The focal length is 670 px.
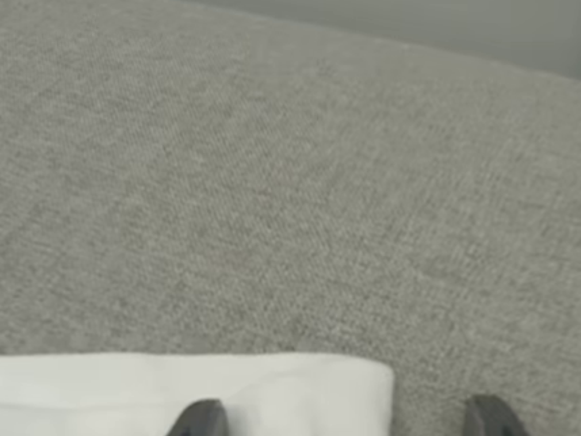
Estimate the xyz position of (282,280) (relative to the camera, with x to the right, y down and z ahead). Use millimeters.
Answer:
(-2, 13, 137)

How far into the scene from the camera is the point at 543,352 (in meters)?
0.116

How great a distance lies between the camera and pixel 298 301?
0.133 metres

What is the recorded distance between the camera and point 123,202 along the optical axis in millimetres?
161

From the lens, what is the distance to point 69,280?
0.149m

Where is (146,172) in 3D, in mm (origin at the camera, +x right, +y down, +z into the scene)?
(-34, -10, 165)

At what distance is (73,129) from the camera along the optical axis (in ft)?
0.591

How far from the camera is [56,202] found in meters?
0.166

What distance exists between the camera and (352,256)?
0.137 meters

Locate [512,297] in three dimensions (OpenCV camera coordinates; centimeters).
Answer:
(4.2, 1.5, 12.4)

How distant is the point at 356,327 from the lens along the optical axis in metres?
0.127

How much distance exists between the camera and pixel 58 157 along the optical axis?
0.175m
